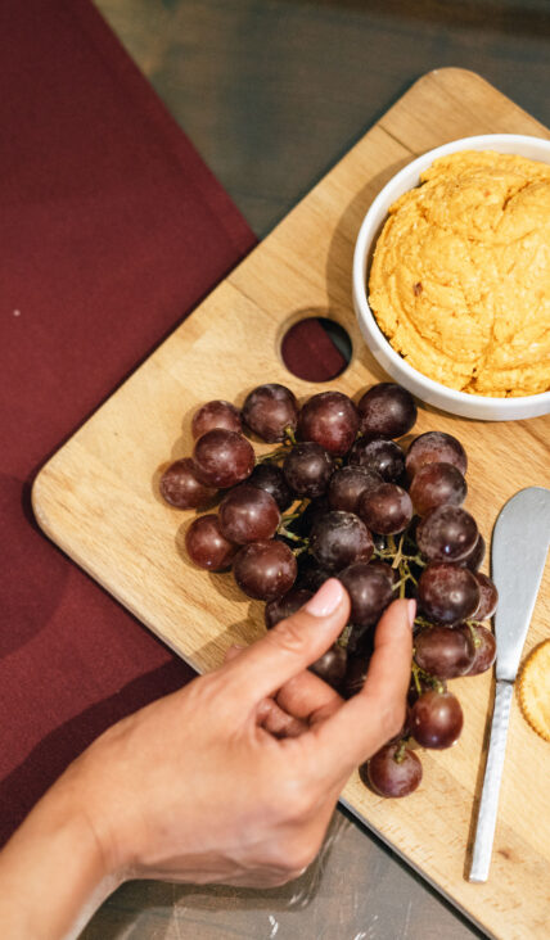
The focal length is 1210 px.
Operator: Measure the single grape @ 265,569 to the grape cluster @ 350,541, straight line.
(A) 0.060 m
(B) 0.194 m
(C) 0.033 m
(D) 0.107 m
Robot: C
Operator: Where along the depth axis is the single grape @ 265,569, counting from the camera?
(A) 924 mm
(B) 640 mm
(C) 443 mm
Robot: C
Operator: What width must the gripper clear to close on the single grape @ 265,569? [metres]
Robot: 0.022 m
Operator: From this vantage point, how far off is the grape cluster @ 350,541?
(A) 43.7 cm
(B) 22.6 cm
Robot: A
